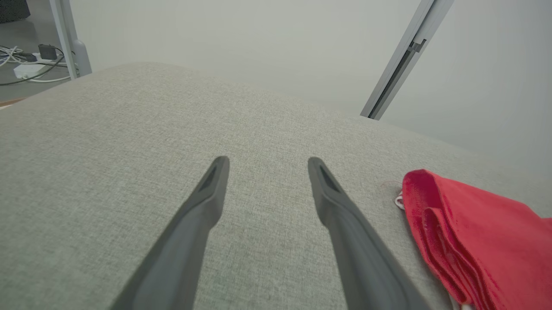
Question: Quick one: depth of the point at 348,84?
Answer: about 64.9 cm

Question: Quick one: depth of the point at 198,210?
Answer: about 7.3 cm

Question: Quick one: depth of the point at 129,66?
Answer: about 35.6 cm

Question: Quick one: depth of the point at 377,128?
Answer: about 35.6 cm

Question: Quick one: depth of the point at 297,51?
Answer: about 61.4 cm

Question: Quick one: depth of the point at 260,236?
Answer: about 15.4 cm

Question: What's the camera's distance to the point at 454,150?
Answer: about 35.6 cm

